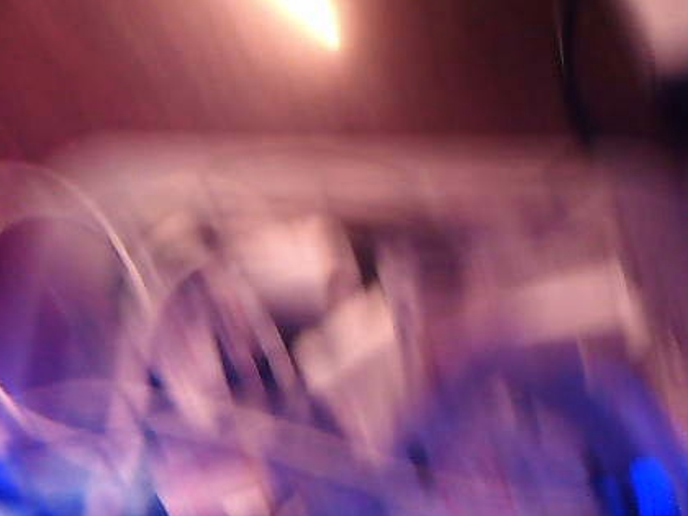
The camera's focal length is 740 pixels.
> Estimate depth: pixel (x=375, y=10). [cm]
38.3 centimetres
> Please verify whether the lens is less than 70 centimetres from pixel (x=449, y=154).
Yes
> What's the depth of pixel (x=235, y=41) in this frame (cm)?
37.8 centimetres
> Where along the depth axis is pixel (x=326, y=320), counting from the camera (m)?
0.255 metres
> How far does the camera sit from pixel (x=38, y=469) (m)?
0.305 metres
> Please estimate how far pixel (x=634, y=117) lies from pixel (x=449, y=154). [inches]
3.6 inches
